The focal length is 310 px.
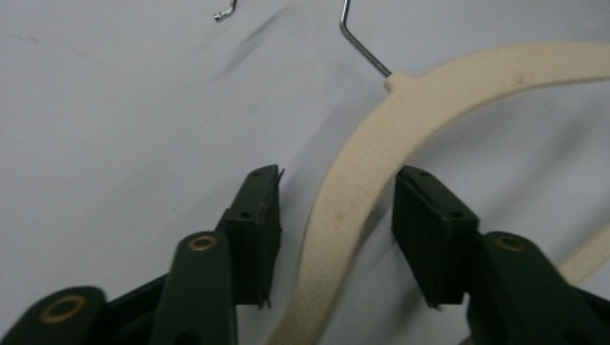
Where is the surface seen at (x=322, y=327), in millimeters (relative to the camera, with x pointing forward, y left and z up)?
(77, -4, -38)

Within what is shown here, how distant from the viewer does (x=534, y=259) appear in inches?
2.38

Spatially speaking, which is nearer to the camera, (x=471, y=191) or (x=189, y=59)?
(x=471, y=191)

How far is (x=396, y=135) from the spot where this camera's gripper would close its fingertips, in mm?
32

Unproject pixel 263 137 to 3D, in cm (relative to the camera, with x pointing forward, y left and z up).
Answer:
(12.4, 1.6, 1.4)

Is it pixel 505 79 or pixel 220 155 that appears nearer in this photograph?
pixel 505 79

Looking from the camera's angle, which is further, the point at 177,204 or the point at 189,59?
the point at 189,59

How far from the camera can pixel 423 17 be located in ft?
0.482

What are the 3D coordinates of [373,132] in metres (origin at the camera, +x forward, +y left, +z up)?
(0.093, -0.020, 0.012)

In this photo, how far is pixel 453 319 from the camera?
97mm

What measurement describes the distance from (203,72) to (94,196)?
2.61 inches

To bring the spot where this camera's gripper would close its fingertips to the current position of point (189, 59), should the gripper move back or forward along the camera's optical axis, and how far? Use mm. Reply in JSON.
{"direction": "forward", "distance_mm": 26}

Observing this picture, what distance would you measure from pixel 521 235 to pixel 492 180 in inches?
0.83

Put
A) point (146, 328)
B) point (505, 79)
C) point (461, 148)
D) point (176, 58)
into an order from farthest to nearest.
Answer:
point (176, 58) → point (461, 148) → point (505, 79) → point (146, 328)

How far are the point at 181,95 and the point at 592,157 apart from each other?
163 mm

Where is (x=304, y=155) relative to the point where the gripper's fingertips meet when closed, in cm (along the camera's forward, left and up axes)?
(0.6, 1.0, 1.4)

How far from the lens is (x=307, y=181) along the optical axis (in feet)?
0.376

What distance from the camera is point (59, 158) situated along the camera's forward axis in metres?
0.121

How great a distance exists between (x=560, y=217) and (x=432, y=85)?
6.7 centimetres

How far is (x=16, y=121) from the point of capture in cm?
12.9

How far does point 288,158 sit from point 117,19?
114 millimetres

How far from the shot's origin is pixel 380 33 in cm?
14.4

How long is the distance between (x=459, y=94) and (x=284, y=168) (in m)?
0.064

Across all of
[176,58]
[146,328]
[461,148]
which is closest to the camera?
[146,328]

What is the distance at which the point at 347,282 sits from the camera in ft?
0.335

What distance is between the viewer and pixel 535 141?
0.395 ft

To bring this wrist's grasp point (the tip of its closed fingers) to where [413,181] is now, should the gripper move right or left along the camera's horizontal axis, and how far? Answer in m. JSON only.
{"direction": "right", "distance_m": 0.019}
